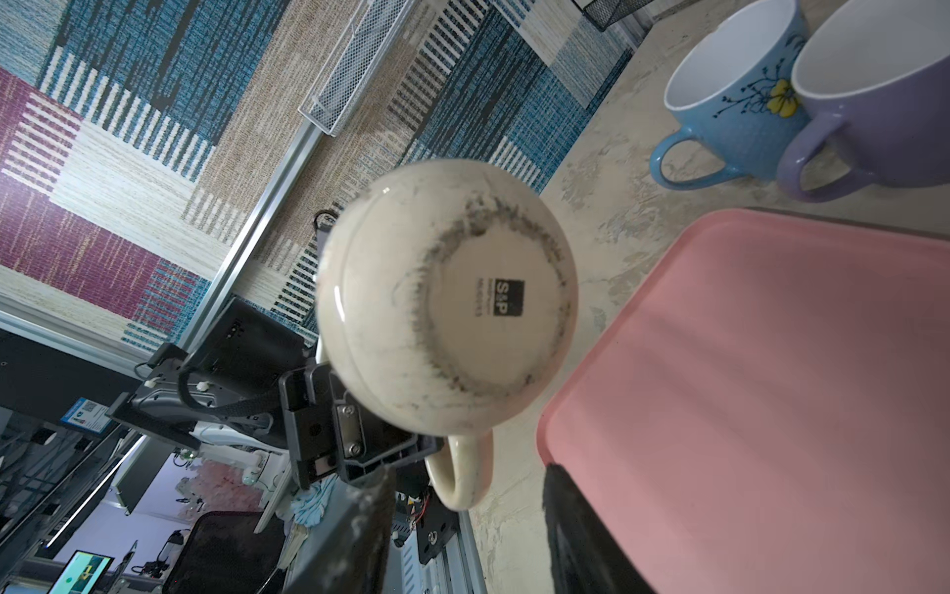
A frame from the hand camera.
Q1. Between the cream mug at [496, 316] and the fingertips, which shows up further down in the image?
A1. The fingertips.

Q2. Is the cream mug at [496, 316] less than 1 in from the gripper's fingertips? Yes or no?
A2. No.

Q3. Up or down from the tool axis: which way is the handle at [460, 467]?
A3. Down.

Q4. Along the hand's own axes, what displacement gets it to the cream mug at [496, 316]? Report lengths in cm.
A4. 0.9 cm to the right, then 4.0 cm up, then 1.9 cm forward.

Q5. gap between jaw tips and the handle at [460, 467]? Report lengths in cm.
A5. About 3.9 cm.

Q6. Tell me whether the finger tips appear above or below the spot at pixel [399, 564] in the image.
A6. Above.

